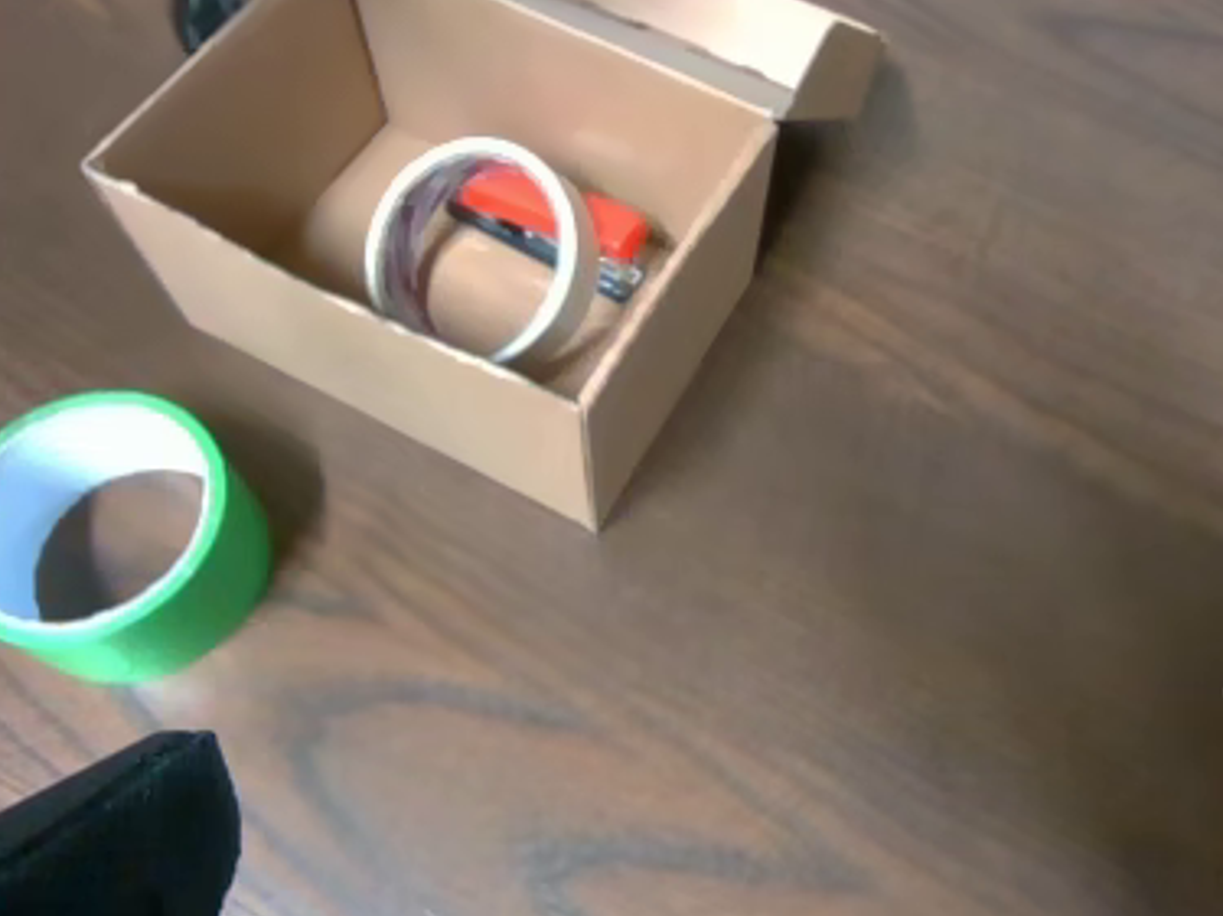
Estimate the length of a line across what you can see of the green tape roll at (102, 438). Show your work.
True size ≈ 9.8 cm
Edges: (14, 425), (183, 664)
Apparent size = √((183 - 14)² + (664 - 425)²) = 293 px
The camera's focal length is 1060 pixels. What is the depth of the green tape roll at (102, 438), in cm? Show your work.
Depth = focal length · true size / apparent size = 1060 · 9.8 / 293 = 35.5 cm
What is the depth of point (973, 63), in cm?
53.0
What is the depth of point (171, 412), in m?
0.353
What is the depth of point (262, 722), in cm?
36.0
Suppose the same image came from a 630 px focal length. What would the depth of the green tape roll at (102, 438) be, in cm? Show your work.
Depth = focal length · true size / apparent size = 630 · 9.8 / 293 = 21.1 cm
